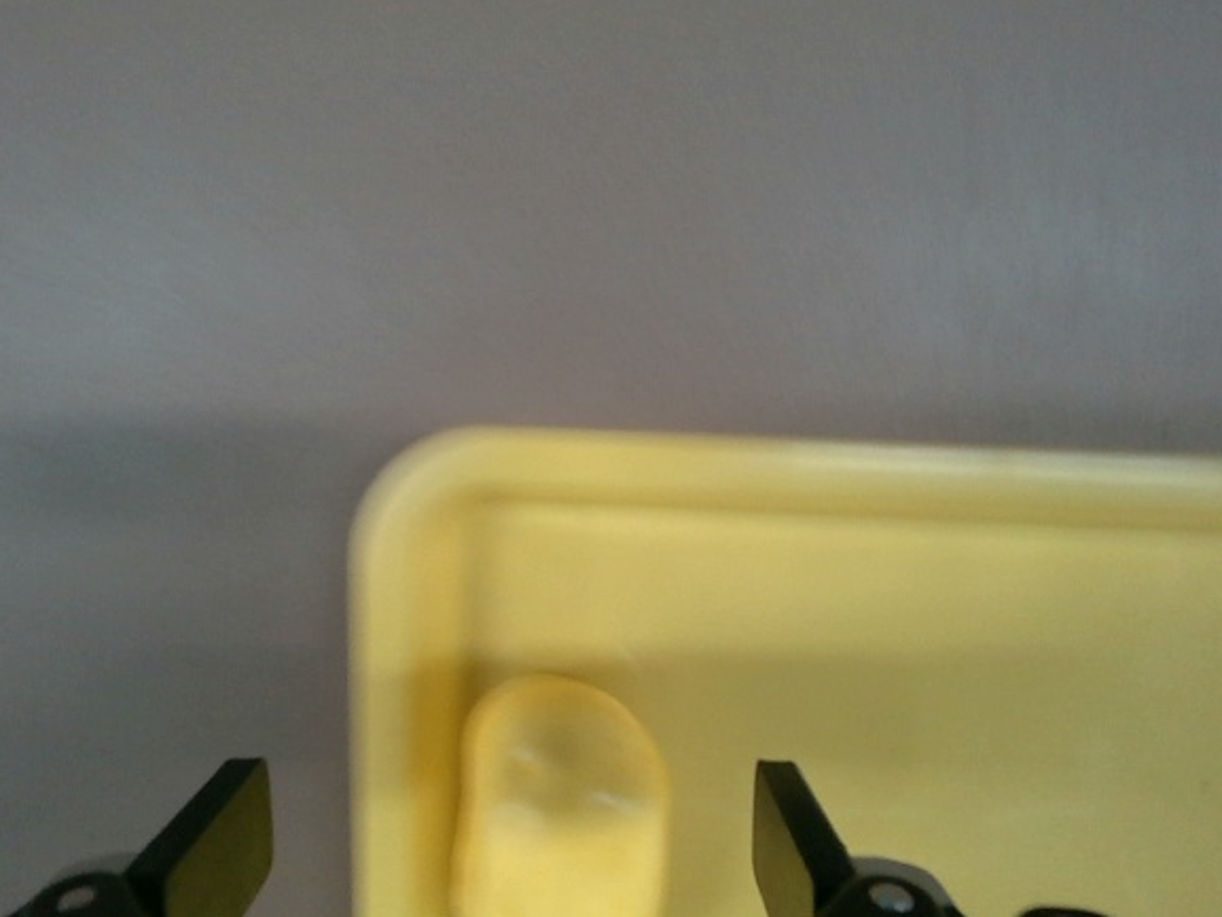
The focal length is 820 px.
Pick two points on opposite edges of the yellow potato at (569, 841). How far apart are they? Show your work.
Physical size ≈ 6.2 cm
Edge pixels: (457, 833), (668, 849)
Size in pixels = √((668 − 457)² + (849 − 833)²) = 212 px
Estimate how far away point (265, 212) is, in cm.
23.1
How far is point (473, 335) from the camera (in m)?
0.231
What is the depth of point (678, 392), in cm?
23.0
